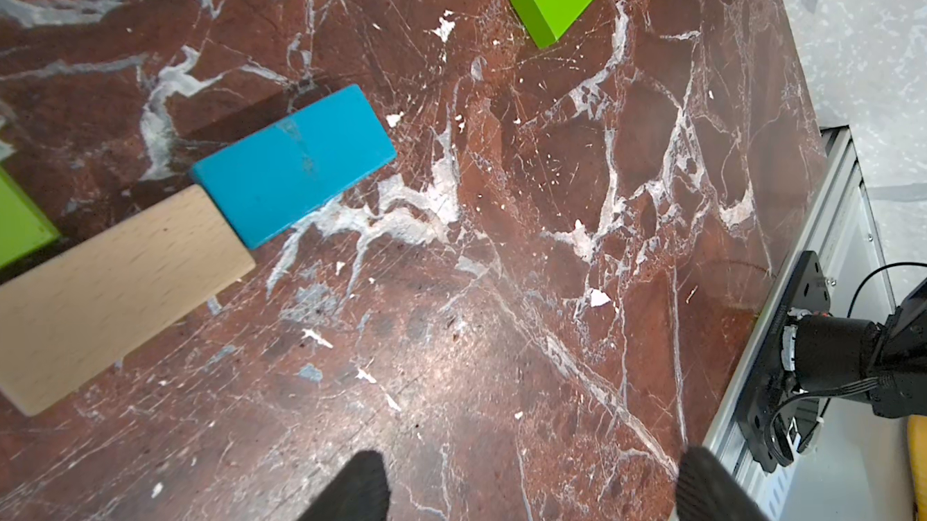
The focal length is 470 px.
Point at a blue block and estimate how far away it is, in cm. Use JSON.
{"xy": [295, 163], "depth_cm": 15.7}
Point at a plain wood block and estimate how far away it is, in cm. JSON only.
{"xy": [93, 299], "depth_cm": 12.3}
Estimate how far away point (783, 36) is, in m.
0.48
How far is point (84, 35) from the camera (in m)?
0.14
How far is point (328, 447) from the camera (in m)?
0.17
